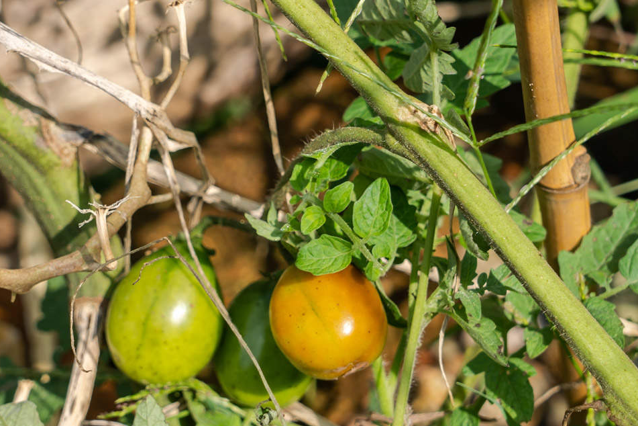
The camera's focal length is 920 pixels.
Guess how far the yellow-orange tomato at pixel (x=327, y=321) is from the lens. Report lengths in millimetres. 307 mm or so.
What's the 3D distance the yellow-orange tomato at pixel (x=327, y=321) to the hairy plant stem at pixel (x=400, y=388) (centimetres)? That's roughly 3.3 cm.
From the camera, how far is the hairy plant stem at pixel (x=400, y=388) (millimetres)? Roughly 306 mm.
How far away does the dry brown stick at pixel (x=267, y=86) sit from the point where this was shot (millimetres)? 353 mm or so.
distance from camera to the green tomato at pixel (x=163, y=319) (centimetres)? Close to 33.8 cm.
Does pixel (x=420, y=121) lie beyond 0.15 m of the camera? yes
